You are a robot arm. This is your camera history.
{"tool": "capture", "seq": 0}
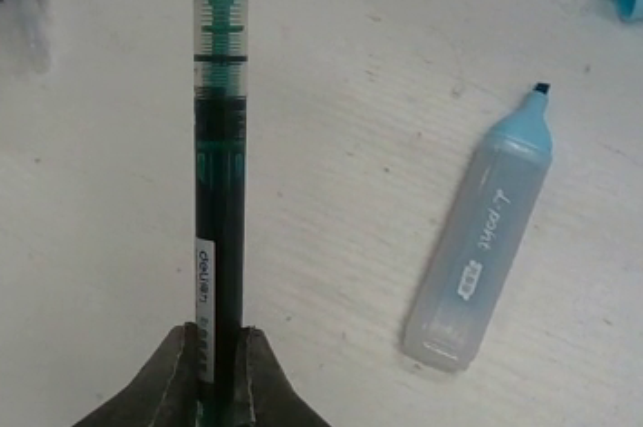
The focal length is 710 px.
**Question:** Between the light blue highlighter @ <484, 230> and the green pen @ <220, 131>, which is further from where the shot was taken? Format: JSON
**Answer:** {"result": "light blue highlighter"}

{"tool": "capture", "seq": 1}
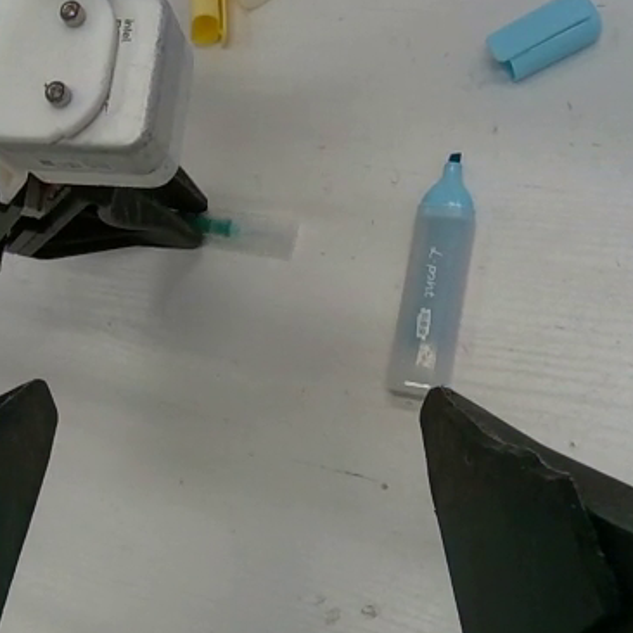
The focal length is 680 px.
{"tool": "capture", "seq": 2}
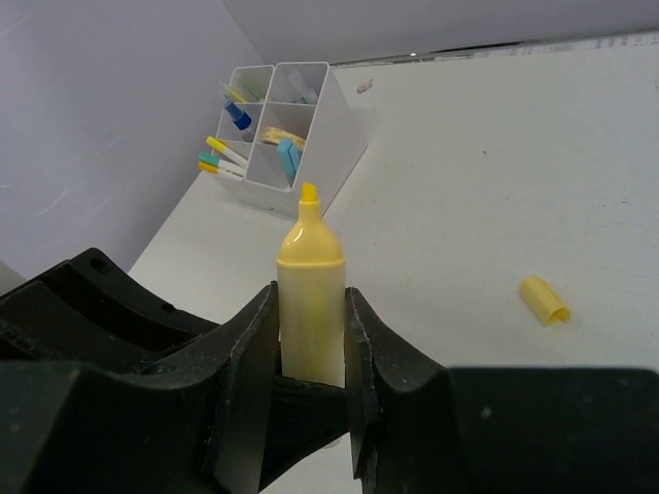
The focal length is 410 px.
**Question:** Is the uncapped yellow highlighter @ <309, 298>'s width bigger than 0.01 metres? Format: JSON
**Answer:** {"result": true}

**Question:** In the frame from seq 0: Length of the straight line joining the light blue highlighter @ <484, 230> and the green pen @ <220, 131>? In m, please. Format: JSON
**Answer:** {"result_m": 0.131}

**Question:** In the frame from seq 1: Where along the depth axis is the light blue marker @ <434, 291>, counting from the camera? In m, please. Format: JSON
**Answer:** {"result_m": 0.269}

